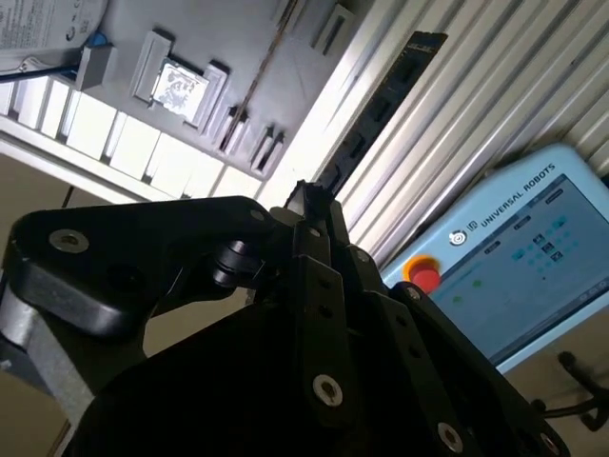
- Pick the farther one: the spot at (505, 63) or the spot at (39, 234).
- The spot at (505, 63).
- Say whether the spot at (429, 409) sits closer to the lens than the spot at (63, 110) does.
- Yes.
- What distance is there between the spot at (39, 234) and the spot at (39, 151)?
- Around 34.4 centimetres.
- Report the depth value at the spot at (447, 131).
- Around 34.6 centimetres.
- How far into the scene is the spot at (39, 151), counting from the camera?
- Around 34.3 centimetres.
